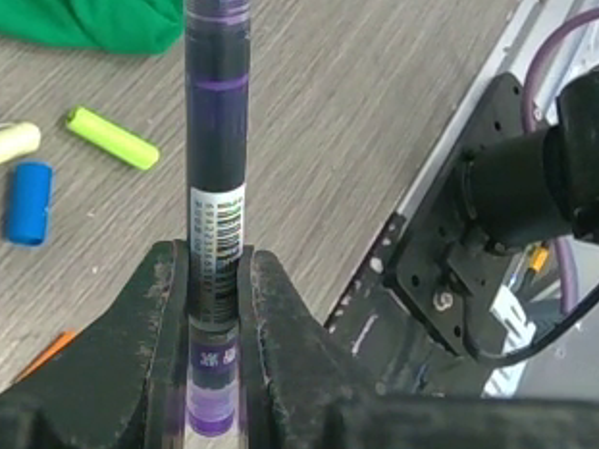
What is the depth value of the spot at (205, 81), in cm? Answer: The estimated depth of the spot at (205, 81) from the camera is 11.8 cm.
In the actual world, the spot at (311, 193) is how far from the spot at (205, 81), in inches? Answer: The distance of the spot at (311, 193) from the spot at (205, 81) is about 12.6 in.
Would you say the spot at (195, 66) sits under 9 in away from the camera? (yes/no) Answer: Yes.
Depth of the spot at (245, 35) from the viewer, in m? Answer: The spot at (245, 35) lies at roughly 0.117 m from the camera.
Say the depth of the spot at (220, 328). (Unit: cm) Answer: Relative to the camera, the spot at (220, 328) sits at a depth of 14.0 cm.
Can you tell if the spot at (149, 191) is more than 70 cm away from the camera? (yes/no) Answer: No.
